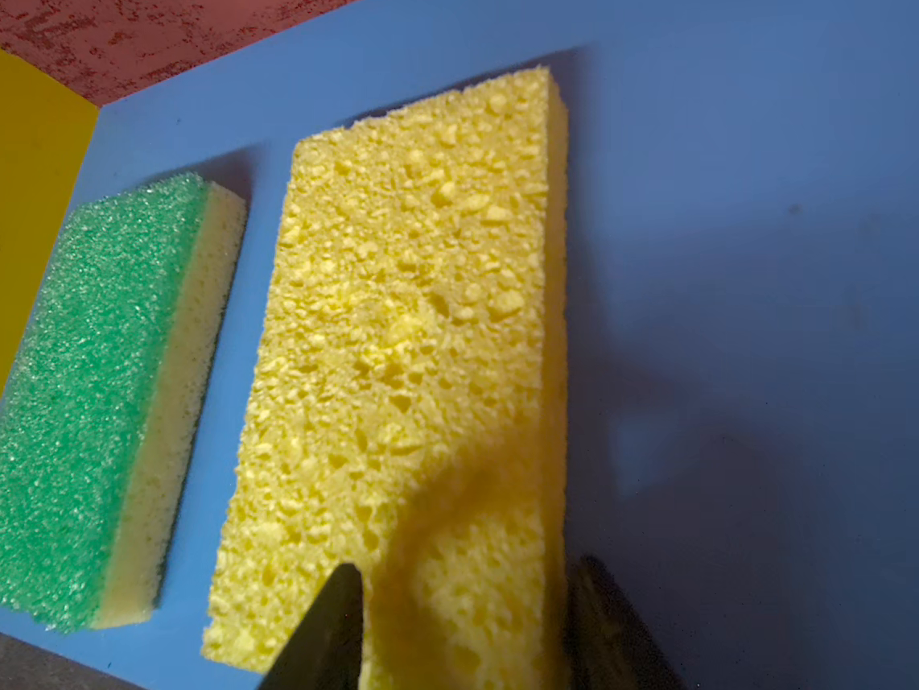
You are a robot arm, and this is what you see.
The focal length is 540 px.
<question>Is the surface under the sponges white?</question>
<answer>No, it's blue.</answer>
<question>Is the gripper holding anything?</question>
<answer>Can't tell; its fingers are near the yellow sponge.</answer>
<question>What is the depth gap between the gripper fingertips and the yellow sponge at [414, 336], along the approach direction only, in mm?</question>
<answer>36</answer>
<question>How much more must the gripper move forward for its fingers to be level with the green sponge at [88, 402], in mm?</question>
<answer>62</answer>
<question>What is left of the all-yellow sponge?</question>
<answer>A sponge with a green top and a pale yellow side is to its left.</answer>
